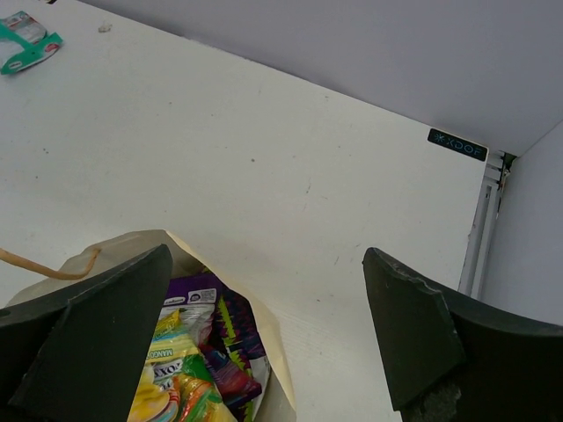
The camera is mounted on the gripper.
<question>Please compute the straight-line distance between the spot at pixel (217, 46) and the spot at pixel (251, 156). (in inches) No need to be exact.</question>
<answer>11 in</answer>
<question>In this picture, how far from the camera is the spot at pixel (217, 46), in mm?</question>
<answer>731 mm</answer>
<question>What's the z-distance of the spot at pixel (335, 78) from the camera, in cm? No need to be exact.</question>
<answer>67 cm</answer>
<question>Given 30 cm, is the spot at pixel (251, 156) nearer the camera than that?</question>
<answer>No</answer>
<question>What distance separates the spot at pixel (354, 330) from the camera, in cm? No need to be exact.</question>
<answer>50 cm</answer>
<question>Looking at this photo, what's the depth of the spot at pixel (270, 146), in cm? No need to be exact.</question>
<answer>63 cm</answer>
